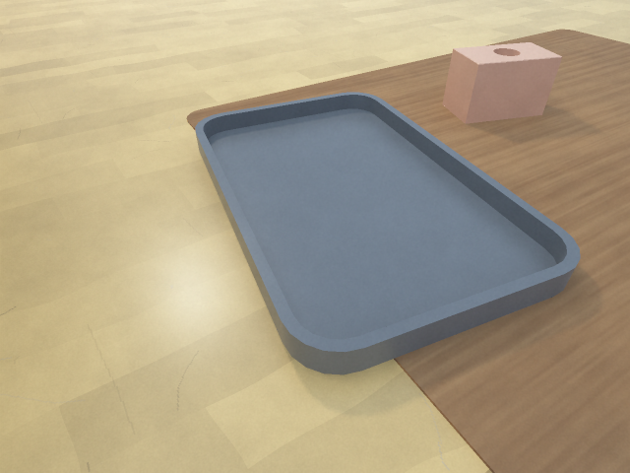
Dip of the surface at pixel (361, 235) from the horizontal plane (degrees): 0 deg
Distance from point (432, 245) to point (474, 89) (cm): 16.8 centimetres
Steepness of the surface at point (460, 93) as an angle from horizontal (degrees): 90 deg
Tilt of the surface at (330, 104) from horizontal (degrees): 90 deg
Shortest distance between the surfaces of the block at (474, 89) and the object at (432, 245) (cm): 5.6 centimetres
